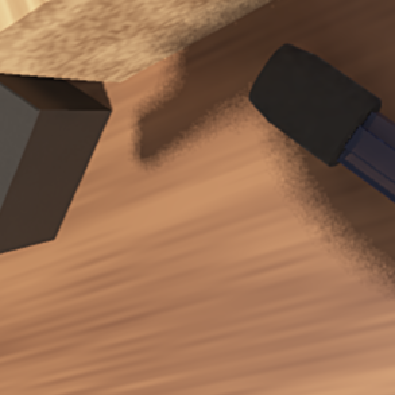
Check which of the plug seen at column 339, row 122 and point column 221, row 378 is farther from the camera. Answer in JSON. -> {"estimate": "point column 221, row 378"}
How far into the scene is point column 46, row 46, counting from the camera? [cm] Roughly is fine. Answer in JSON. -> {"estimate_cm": 12}
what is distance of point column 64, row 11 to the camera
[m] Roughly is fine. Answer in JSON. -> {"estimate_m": 0.11}
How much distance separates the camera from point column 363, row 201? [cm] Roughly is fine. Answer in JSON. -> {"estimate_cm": 14}
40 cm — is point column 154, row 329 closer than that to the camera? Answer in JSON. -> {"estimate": true}
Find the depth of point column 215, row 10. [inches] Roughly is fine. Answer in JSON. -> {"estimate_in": 5}
